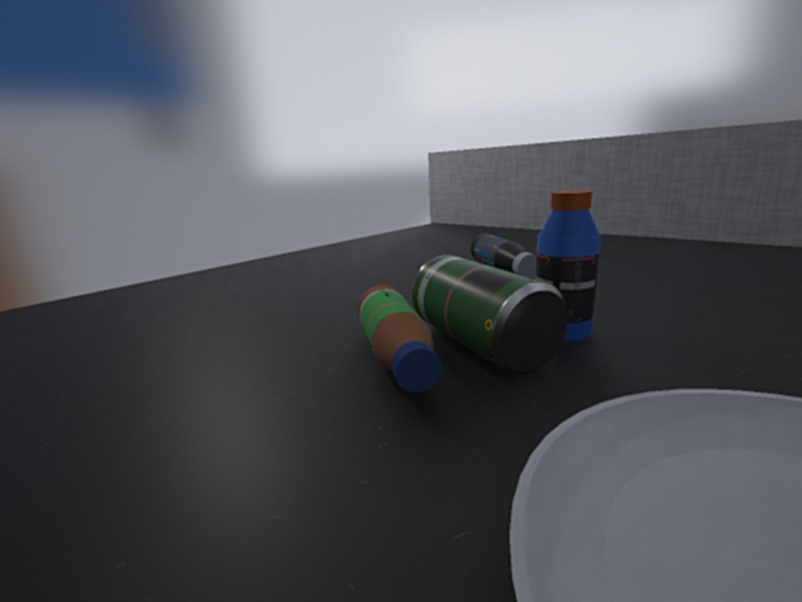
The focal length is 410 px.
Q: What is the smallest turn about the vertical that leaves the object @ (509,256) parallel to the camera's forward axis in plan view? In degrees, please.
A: 12
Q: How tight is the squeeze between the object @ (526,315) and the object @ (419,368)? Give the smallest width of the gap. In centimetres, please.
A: 0.6
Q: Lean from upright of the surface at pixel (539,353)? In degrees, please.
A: 0
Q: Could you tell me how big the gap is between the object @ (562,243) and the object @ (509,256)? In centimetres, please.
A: 11.7
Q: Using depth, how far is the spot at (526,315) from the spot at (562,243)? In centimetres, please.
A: 8.3
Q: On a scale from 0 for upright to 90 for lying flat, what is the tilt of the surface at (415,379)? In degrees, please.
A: 0
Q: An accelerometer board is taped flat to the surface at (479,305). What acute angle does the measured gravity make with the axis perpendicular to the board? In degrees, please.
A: 58
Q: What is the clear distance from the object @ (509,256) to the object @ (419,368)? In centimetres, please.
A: 17.7
